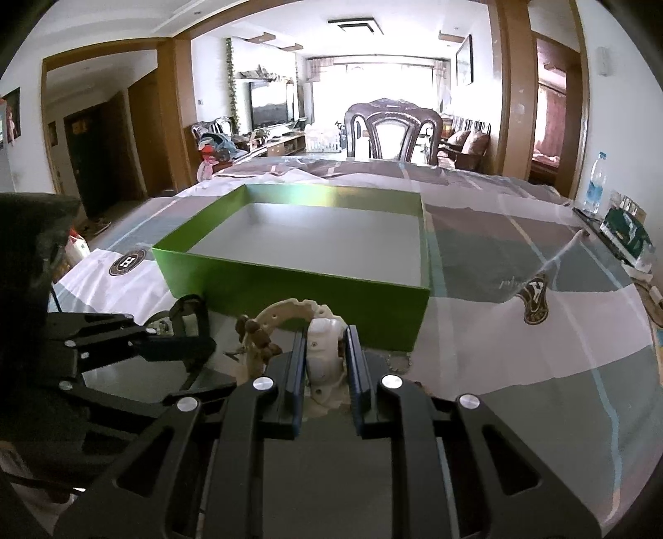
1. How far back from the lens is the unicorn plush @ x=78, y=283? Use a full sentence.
This image doesn't seem to have a unicorn plush in it.
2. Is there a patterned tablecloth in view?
yes
